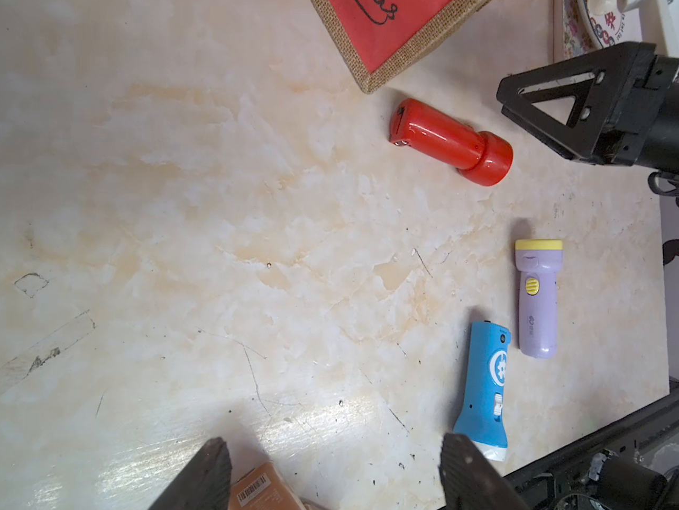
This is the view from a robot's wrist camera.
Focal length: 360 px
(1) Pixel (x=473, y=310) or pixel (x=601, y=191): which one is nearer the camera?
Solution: Pixel (x=473, y=310)
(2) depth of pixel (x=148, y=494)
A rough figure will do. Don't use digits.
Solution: Nine inches
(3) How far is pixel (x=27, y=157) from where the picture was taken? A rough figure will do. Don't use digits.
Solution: Eight inches
